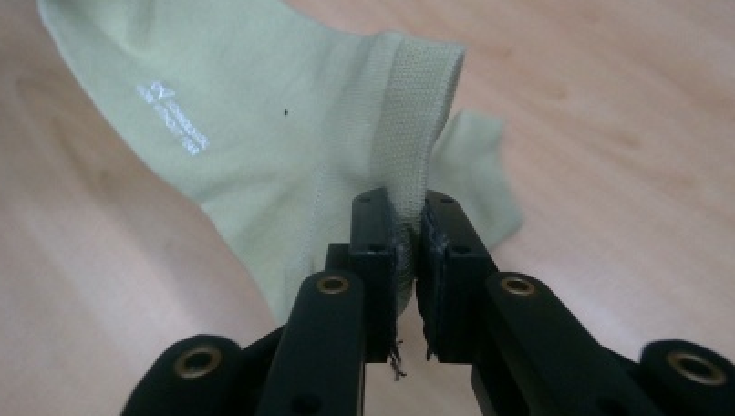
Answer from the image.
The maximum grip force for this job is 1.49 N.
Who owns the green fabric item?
I can't tell from the photo who owns it.
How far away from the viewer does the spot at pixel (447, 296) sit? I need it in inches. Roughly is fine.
3 inches
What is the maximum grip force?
The maximum grip force is 1.49 N.
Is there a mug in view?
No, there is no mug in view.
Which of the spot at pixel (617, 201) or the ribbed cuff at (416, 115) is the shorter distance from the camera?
The ribbed cuff at (416, 115)
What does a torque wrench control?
A torque wrench controls how much twisting force is applied to a fastener.
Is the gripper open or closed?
The gripper is closed on the pale green fabric.
